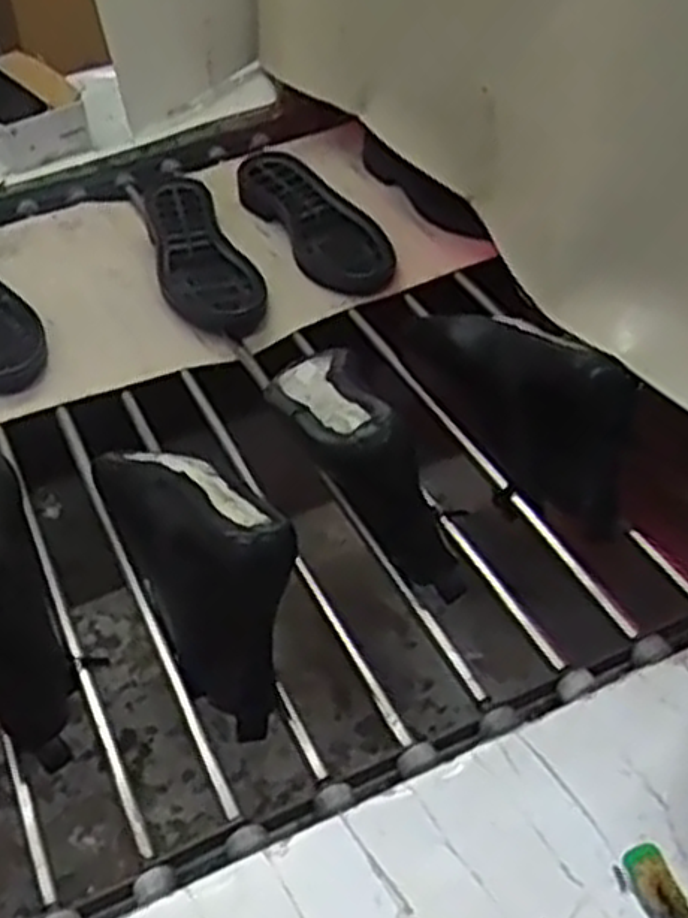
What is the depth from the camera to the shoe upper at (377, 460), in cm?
76.3
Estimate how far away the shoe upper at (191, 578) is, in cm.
72.4
